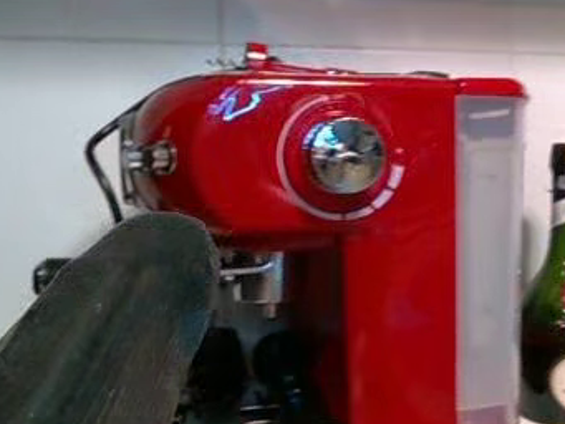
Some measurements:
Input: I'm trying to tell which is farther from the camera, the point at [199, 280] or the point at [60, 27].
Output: the point at [60, 27]
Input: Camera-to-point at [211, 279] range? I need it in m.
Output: 0.096 meters
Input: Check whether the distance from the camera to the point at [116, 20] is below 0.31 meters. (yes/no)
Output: no
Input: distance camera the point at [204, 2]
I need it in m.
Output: 0.599 meters
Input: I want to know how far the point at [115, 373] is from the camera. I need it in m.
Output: 0.068 meters
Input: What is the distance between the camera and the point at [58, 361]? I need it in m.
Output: 0.064 meters
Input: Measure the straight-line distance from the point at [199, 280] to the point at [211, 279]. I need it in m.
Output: 0.006 meters
